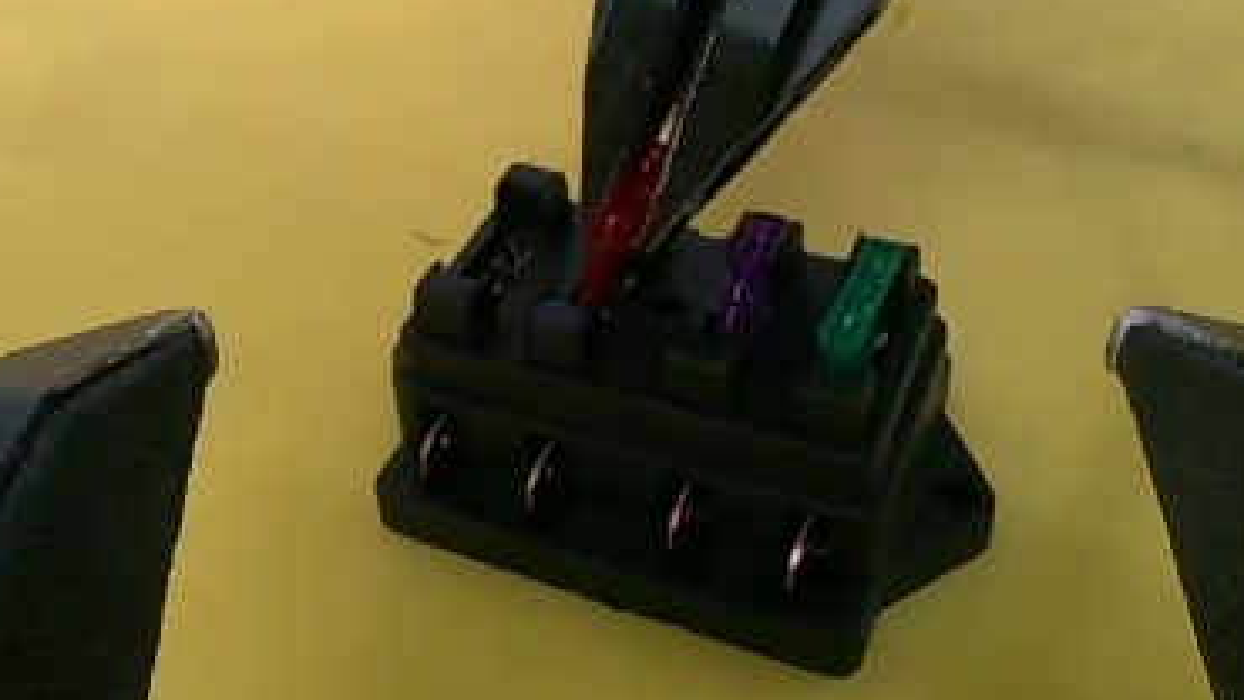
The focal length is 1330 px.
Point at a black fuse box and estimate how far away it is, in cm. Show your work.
Pixel: (653, 462)
Endpoints: (411, 315), (990, 501)
Span in the image = √((990 - 411)² + (501 - 315)²) = 608 px
True span ≈ 7.6 cm
Depth = focal length × true span / span in the image = 1330 × 7.6 / 608 = 16.6 cm
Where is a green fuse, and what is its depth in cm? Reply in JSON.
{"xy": [879, 260], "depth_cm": 15.5}
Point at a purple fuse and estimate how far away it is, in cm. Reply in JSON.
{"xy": [758, 243], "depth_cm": 16.1}
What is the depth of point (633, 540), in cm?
16.2
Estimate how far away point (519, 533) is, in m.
0.164
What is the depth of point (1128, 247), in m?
0.205
